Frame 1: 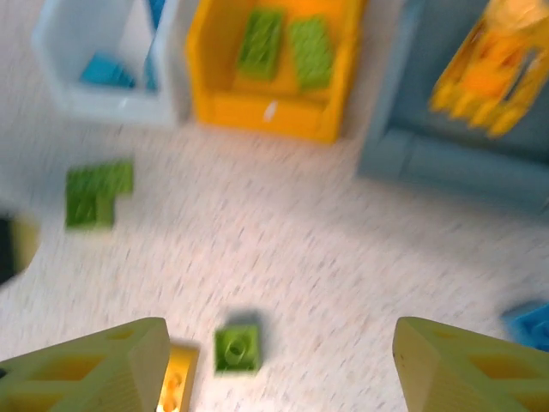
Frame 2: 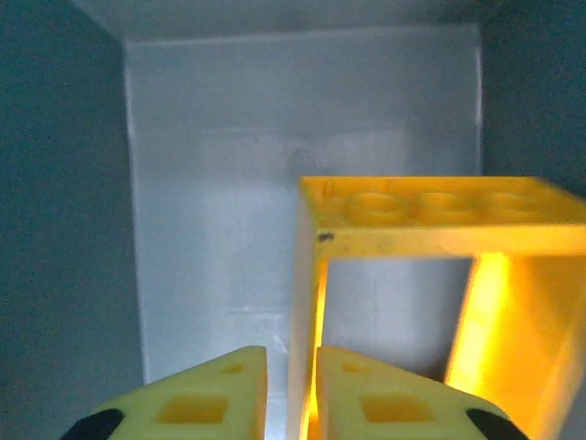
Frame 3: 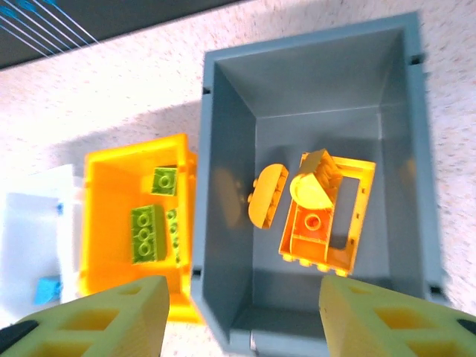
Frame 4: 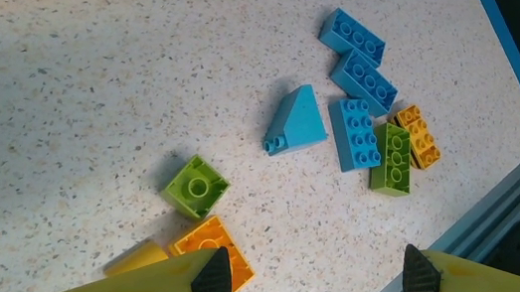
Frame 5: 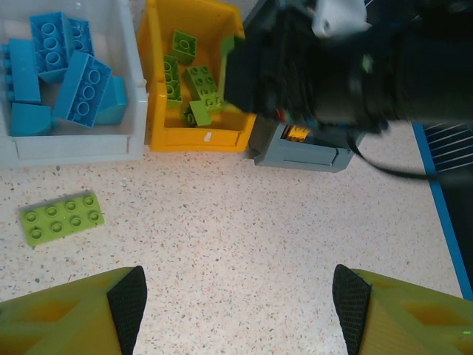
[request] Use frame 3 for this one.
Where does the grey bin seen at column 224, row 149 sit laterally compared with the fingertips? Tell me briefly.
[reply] 1.4 centimeters to the left, roughly.
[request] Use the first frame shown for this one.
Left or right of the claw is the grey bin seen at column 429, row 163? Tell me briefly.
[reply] My answer: right.
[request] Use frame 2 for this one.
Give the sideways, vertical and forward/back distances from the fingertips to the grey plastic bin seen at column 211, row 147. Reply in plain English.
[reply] To get to the grey plastic bin seen at column 211, row 147: 2.9 centimeters to the left, 2.7 centimeters up and 7.8 centimeters forward.
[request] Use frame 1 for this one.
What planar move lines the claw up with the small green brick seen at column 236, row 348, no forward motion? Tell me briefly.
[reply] Correction is 3.1 centimeters to the left and 12.7 centimeters down.
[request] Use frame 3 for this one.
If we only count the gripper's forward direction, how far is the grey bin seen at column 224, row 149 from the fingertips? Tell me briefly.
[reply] Around 15.9 centimeters to go.
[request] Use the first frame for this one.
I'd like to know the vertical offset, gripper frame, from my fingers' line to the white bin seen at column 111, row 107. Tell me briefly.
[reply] Looks like 2.3 centimeters up.
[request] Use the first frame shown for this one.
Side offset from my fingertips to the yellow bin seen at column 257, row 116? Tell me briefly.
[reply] Something like 1.7 centimeters to the left.
